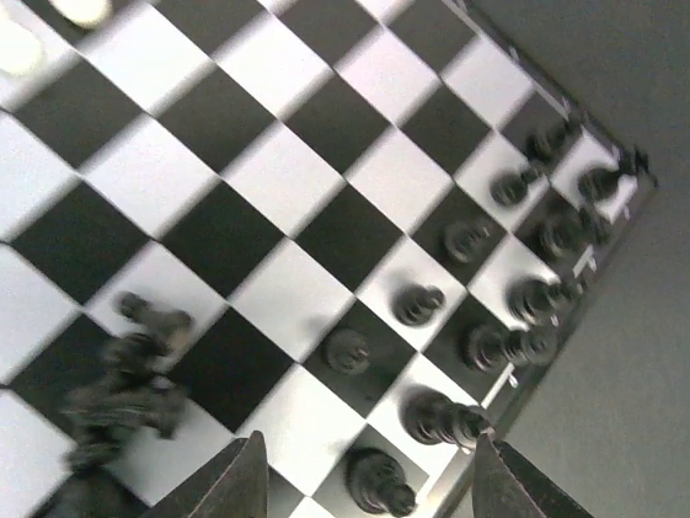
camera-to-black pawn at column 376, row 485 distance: 6.1 in.
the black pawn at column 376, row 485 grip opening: 0.8 in.
